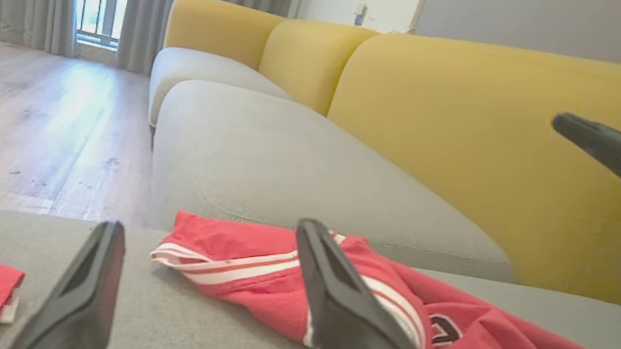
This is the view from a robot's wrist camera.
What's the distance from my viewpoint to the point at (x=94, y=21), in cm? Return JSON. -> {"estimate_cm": 332.7}
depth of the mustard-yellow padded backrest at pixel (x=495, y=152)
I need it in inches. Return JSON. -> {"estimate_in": 37.8}
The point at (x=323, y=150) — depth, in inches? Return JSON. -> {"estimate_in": 38.1}
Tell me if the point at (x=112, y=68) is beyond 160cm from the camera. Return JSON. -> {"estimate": true}
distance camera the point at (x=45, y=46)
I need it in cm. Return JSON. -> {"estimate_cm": 310.5}
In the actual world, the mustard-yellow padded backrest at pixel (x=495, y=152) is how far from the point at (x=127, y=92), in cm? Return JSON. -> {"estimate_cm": 225.0}
